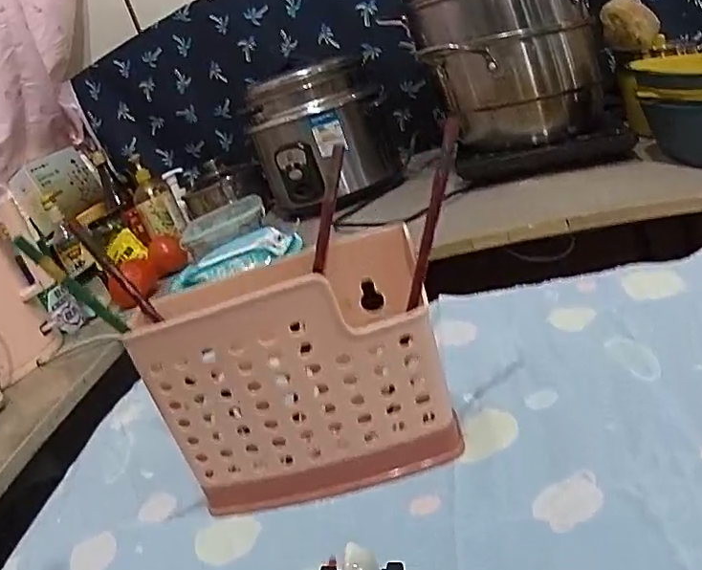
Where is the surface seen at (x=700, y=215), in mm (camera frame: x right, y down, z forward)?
(459, -119, 696)

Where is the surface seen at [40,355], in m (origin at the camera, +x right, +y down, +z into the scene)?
(-0.463, 0.082, 0.800)

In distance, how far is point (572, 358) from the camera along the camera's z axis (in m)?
0.432

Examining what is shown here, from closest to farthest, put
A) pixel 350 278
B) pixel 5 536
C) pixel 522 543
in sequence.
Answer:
pixel 522 543 → pixel 350 278 → pixel 5 536

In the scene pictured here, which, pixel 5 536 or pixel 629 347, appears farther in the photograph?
pixel 5 536

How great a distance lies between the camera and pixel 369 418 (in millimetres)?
363

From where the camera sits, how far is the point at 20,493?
524 millimetres

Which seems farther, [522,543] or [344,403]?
[344,403]

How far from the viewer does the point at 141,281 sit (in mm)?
971

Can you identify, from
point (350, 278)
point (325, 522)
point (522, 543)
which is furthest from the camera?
point (350, 278)

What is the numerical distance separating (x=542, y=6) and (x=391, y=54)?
46.4cm

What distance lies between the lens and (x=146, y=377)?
1.179ft

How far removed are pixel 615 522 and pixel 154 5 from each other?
1.481 metres

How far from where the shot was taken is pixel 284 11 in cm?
117.9

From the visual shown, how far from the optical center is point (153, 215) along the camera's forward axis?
47.47 inches

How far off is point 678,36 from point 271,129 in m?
0.777

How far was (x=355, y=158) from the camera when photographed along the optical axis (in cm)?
101.7

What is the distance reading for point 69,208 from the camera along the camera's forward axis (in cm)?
124.0

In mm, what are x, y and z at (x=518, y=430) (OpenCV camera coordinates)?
(111, 93, 373)

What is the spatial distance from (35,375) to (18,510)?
28.1 cm

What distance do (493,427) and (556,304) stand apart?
0.598 ft

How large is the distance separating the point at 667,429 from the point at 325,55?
1.091 meters

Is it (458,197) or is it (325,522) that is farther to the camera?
(458,197)
